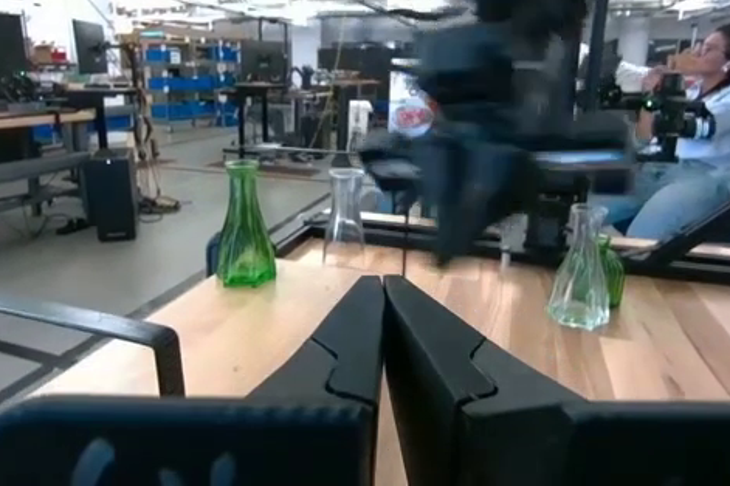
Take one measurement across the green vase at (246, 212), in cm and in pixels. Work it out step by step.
True size: about 13.2 cm
Opposite edges: (246, 160), (246, 285)
Size in the image = 285 - 160 = 125 px
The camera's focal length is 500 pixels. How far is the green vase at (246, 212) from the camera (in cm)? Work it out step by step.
Distance from the camera = focal length * true size / size in the image = 500 * 13.2 / 125 = 52.8 cm
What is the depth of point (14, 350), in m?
2.106
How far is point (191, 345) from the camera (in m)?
0.411
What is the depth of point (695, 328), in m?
0.544
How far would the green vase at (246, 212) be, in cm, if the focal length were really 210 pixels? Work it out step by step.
Distance from the camera = focal length * true size / size in the image = 210 * 13.2 / 125 = 22.2 cm
